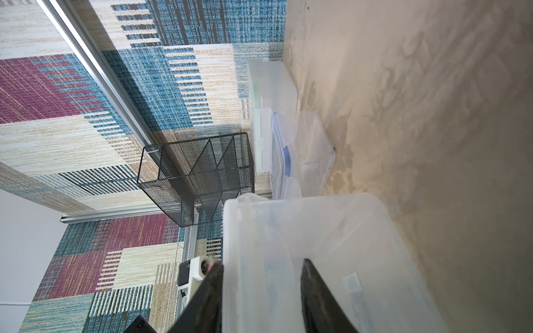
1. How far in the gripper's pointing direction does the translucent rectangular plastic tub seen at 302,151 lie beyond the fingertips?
I'd say 11.2 cm.
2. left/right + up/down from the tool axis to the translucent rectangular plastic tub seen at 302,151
3.8 cm right and 1.4 cm up should do it.
